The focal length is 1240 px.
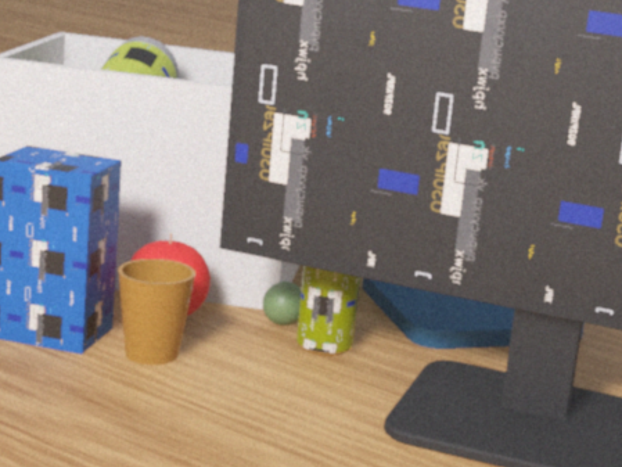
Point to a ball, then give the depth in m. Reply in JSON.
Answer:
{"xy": [281, 304], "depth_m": 1.186}

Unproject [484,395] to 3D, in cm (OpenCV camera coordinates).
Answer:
(14.9, 14.0, 106.6)

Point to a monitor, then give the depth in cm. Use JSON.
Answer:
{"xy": [596, 118], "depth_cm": 94.8}

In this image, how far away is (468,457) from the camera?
969 mm

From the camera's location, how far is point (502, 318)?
4.178ft

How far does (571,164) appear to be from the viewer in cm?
96.4

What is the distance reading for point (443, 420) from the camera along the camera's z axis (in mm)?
1012

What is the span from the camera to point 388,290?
1.32m

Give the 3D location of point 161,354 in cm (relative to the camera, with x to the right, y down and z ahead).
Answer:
(-13.0, 10.5, 109.3)

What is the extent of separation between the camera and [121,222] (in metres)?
1.24

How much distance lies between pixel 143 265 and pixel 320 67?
25.0cm

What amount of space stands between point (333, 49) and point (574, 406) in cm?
36.9

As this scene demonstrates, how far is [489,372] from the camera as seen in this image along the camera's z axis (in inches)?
43.96

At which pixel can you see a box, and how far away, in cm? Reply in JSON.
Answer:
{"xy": [51, 248], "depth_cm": 108.4}

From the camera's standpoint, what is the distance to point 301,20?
1.01m

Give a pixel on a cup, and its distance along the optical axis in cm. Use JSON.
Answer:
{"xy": [154, 308], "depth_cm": 107.3}
